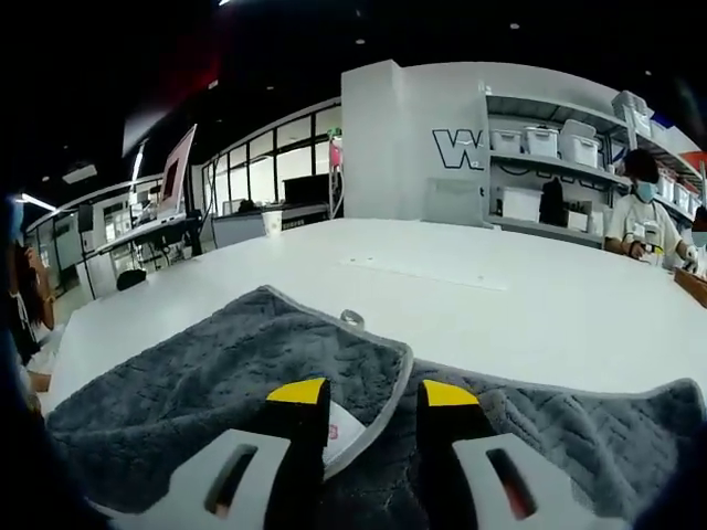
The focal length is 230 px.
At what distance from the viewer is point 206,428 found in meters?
0.094

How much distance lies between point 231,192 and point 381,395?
614.0 centimetres

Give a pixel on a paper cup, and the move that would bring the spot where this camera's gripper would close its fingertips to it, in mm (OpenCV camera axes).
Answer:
(272,223), offset (-325, -230, 583)

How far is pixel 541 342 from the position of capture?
0.568ft

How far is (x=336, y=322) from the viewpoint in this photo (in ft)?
0.689

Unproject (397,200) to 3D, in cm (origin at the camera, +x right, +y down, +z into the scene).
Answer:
(32.3, -82.8, 243.0)

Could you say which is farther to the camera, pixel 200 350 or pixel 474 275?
pixel 474 275

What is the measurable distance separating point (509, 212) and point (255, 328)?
2.137m

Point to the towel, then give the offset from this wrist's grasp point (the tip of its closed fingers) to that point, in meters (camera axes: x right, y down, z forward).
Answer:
(199, 375), offset (-0.140, 0.021, 0.004)

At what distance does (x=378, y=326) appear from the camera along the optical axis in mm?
225

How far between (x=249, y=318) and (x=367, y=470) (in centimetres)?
18.2

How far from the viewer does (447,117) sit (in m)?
2.022

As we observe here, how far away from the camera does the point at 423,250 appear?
502mm

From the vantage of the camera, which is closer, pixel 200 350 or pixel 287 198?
pixel 200 350

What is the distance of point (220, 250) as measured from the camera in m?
0.604

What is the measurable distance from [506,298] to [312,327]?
0.241 meters

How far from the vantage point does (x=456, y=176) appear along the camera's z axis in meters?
2.245

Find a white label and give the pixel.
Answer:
(343, 425)

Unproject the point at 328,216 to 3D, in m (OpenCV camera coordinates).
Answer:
(-0.477, -0.733, 2.781)

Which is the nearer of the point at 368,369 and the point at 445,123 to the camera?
the point at 368,369
